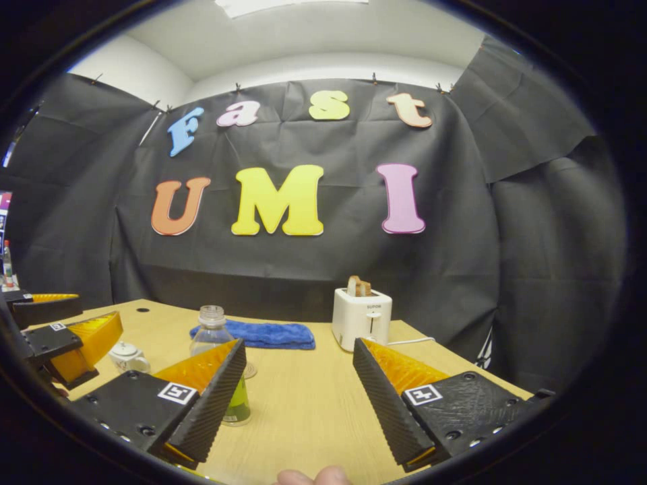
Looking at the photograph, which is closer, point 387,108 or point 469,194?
point 469,194

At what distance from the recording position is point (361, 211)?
75.5 cm

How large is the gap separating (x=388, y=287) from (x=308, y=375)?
17.81 inches

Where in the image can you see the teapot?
(129, 357)

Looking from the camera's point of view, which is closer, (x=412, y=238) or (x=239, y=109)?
(x=412, y=238)

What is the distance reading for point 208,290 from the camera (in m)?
0.735

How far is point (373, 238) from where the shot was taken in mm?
735

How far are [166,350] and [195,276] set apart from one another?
1.443 ft

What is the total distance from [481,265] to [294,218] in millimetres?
736

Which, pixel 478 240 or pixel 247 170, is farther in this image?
pixel 247 170

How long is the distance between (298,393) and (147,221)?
41.88 inches

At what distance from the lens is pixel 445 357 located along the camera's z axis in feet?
1.272

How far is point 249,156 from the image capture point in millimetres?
846

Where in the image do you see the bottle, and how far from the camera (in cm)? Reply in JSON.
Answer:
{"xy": [213, 337], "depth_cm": 18.6}

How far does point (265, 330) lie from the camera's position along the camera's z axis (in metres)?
0.543

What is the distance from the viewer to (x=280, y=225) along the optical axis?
768 mm

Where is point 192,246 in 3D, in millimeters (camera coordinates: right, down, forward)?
(-531, 17, 766)

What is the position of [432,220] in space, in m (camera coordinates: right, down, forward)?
(0.397, -0.091, 0.713)

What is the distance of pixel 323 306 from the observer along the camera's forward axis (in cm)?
72.3
